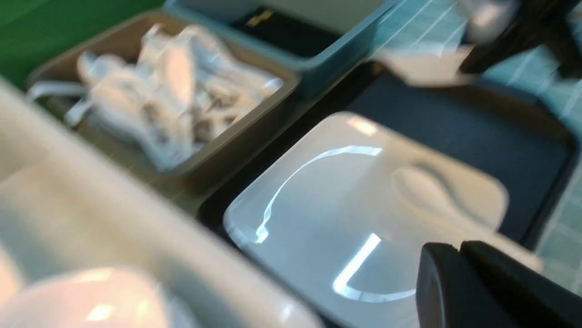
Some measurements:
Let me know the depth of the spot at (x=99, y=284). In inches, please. 11.3
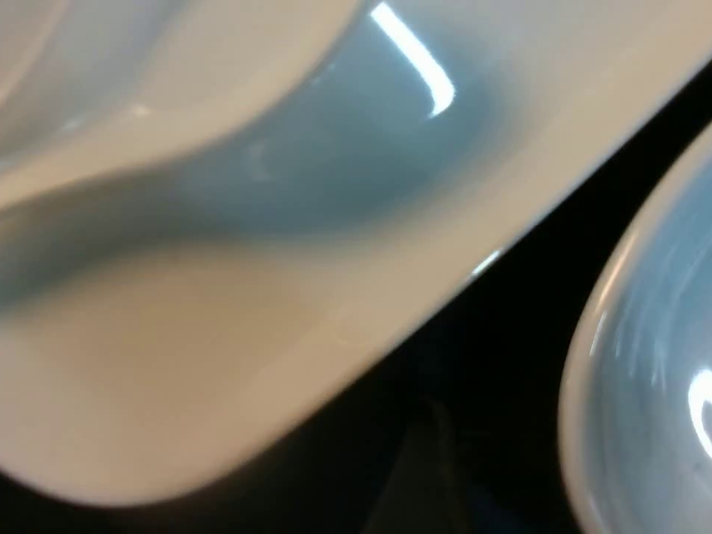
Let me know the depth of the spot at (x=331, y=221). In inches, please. 5.2
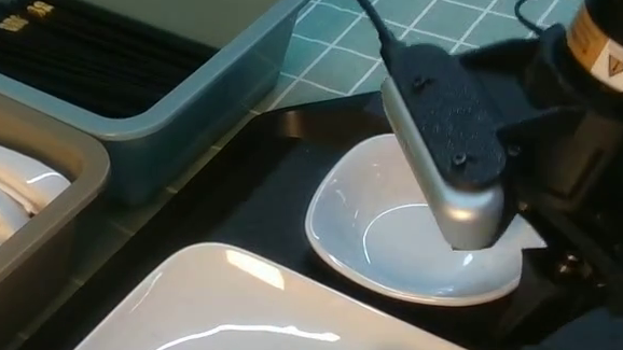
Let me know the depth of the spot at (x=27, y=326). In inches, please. 20.5
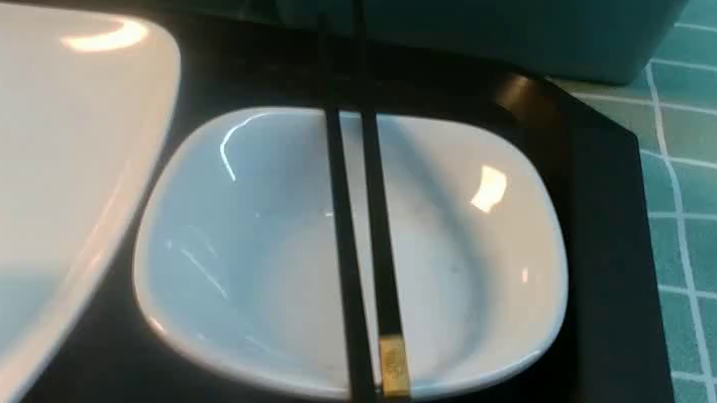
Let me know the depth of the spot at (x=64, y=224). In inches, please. 11.5
